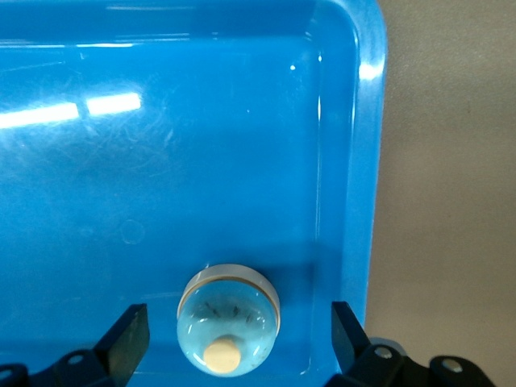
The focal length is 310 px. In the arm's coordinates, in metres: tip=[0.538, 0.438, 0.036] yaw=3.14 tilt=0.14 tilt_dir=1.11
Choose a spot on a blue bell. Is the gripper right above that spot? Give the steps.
Blue bell: pixel (227, 320)
Spot straight below the gripper: (240, 303)
Error right in the image ≈ -0.006 m
Error up in the image ≈ -0.007 m
Image right, in the arm's axes = (cos(yaw), sin(yaw)) = (cos(3.14), sin(3.14)) = (-1.000, 0.002)
Image up, in the arm's axes = (-sin(yaw), cos(yaw)) = (-0.002, -1.000)
Move = error right * image right + error up * image up = -0.006 * (-1.000, 0.002) + (-0.007) * (-0.002, -1.000) = (0.006, 0.007) m
New position = tip + move = (0.538, 0.438) + (0.006, 0.007) = (0.544, 0.445) m
Distance to move = sqrt(0.006^2 + 0.007^2) = 0.009 m
Lined up (within 0.02 m)? 0.009 < 0.02, so yes
